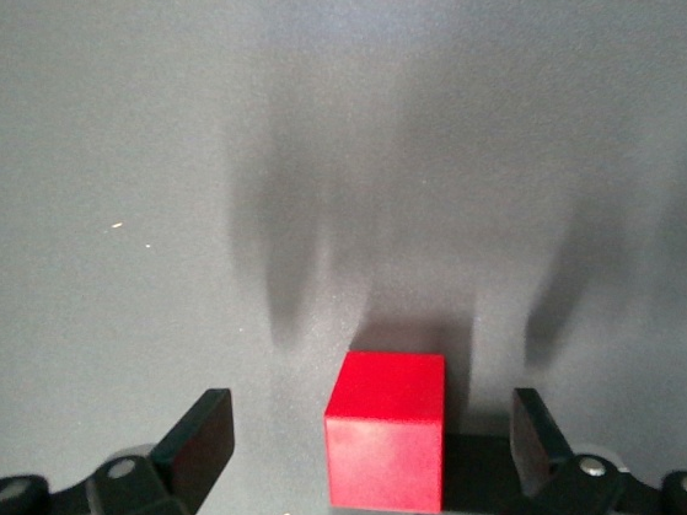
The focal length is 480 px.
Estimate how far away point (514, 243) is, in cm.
14.7
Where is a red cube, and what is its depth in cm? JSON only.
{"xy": [385, 432], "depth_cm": 13.1}
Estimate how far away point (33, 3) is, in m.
0.14
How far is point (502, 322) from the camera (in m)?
0.15
